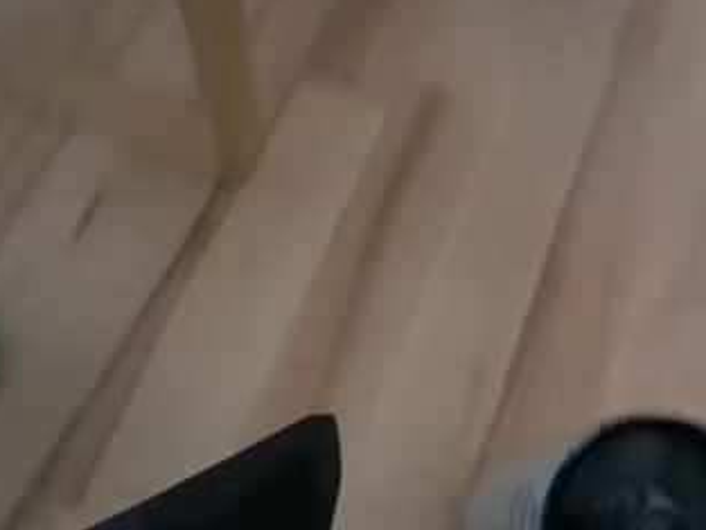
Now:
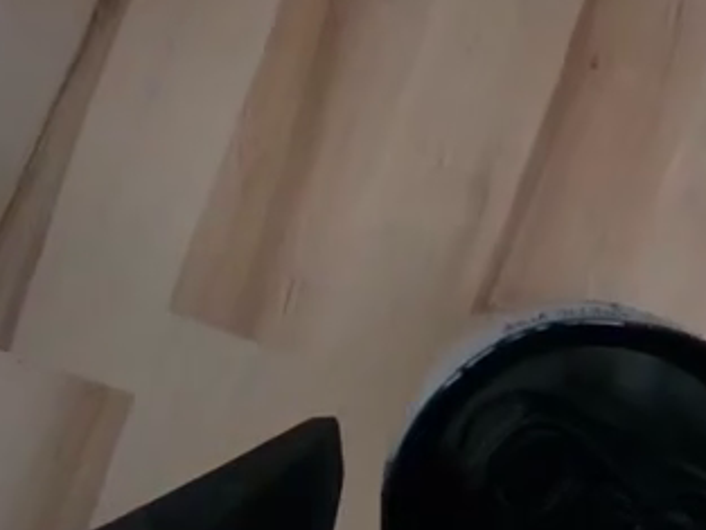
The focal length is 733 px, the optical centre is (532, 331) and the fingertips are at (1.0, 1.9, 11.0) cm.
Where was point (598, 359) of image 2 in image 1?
[640, 442]
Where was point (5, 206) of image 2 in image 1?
[94, 384]
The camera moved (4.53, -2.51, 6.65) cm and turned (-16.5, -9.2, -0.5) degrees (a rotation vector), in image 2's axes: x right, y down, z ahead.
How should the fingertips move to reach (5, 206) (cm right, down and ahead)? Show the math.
In image 1: (94, 384)
Lens distortion: small
Without the rotation = (94, 384) rotated by (16.5, 9.2, 0.5) degrees = (235, 171)
Disparity in x = 235 - 5 = 230 px
Pixels from centre = 235 - 532 = -297 px
Depth = (focal length × move right - pixels from centre × move ahead) / disparity = (733 × 4.53 - (-297) × 6.65) / 230 = (3320.49 - (-1975.05)) / 230 = 5295.54 / 230 = 23.0 cm
Right of the camera ≈ -16.8 cm
Down from the camera ≈ -4.0 cm
From the fingertips = (right, down, depth) - fingertips = (-16.8, -4.0, 23.0) - (1.0, 1.9, 11.0) = (-17.8, -5.9, 12.0) cm
Between the fingers? no
